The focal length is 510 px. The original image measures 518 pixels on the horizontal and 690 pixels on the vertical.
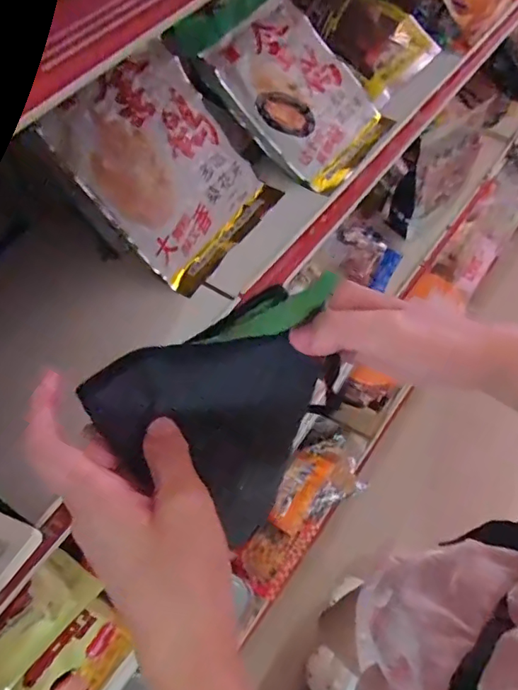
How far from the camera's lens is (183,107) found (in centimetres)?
56.0

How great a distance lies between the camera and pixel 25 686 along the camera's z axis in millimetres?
578

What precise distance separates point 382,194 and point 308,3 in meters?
0.428

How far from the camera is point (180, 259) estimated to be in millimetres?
557

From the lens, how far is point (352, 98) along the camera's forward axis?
2.197ft

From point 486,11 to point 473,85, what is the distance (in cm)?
38.5

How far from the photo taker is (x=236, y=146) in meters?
0.641

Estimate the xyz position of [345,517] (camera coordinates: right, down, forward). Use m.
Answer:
(0.203, 0.403, 1.195)

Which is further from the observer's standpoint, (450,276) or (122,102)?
(450,276)

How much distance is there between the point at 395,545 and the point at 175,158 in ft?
3.237

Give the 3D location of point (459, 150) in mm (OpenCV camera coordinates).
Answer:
(358, -346, 911)

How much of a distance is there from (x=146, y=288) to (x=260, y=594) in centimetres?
79.3

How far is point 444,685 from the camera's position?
0.333 m

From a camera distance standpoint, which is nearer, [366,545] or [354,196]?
[354,196]

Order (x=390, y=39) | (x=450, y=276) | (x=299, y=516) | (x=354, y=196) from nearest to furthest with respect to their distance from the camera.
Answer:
(x=354, y=196), (x=390, y=39), (x=299, y=516), (x=450, y=276)

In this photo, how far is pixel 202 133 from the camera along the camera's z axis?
0.574m

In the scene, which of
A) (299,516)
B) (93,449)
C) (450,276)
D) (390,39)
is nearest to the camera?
(93,449)

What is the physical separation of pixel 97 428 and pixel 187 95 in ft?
1.448

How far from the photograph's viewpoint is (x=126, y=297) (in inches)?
22.51

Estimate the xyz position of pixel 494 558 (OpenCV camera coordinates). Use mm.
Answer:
(184, 167, 399)

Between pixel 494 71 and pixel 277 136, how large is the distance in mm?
832

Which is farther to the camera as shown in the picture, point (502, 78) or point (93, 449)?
point (502, 78)

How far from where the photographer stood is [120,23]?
0.830 feet
